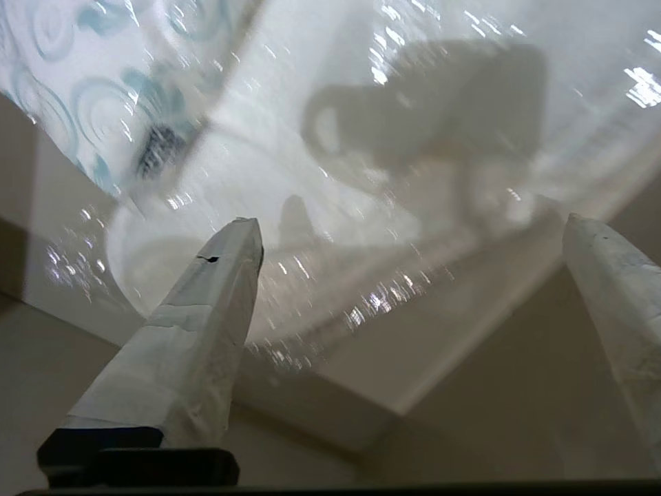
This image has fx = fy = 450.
From this vantage point, how far off is point [306, 375]? Report lengths in inches. -> Approx. 11.7 inches.
Give me the direct distance from point [306, 375] to point [244, 119]. Report lengths in inches. -> Approx. 6.7 inches.
Point [191, 100] from point [201, 198], distance? Report lengths in inches. -> Approx. 2.3 inches.
Between point [70, 299] and point [191, 100], what's closest to the camera? -> Point [191, 100].
How far away does point [201, 198] sit from the point where this was shot? Report lengths in inches. -> Approx. 9.4 inches.
Point [70, 299] to point [12, 62], how far? Report lengths in inches. -> Approx. 6.5 inches.
Work out how far point [12, 62] is from the camera's viewpoint. Report lengths in inches. -> Approx. 7.1 inches.
